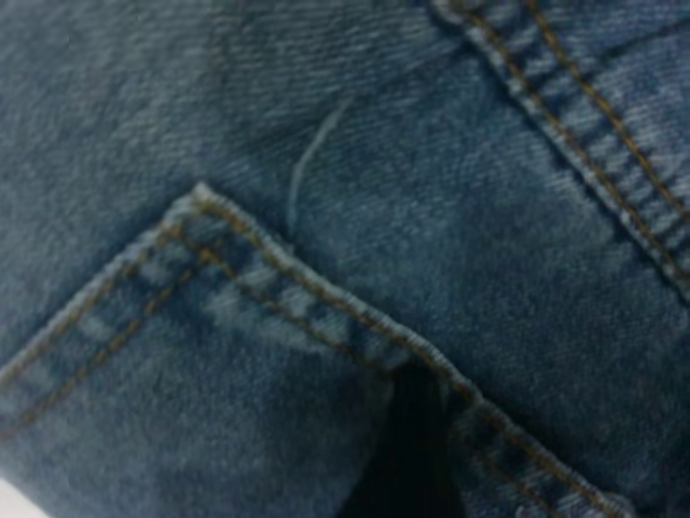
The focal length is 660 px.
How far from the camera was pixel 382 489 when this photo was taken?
8.5 cm

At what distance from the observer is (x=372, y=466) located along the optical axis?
0.299 ft

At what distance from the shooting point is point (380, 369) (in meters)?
0.121

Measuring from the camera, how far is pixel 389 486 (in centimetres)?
8.5

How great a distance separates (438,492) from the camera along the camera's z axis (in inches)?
3.30

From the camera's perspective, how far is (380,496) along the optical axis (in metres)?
0.083
